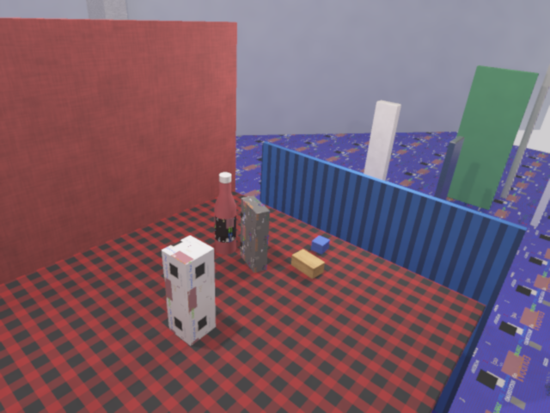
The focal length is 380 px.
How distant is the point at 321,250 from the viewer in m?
1.09

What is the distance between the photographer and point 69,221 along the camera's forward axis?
98.7 centimetres

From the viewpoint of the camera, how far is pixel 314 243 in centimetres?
110.1

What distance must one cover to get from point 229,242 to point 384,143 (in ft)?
4.77

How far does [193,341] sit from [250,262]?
0.929ft

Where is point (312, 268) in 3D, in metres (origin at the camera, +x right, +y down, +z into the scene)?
(0.097, 0.162, 0.986)

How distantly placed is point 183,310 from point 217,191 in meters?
0.68

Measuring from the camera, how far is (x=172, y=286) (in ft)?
2.44

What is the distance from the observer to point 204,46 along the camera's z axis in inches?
44.11

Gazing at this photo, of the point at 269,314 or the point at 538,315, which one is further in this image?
the point at 538,315

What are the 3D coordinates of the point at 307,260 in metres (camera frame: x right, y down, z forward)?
(0.086, 0.143, 1.014)

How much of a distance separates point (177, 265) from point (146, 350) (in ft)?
0.68

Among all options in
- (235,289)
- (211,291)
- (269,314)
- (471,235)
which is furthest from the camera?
(471,235)

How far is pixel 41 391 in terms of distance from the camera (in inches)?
26.54

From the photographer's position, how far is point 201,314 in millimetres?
773

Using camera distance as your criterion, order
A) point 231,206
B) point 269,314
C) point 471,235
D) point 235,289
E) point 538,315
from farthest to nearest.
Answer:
point 538,315
point 471,235
point 231,206
point 235,289
point 269,314

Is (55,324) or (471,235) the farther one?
(471,235)

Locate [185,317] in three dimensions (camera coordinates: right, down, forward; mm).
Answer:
(-178, 221, 754)

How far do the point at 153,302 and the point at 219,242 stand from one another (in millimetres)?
247

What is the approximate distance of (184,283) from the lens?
2.330 feet

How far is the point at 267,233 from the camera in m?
0.97

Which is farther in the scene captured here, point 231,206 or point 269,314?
point 231,206

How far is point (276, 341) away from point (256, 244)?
0.25 m
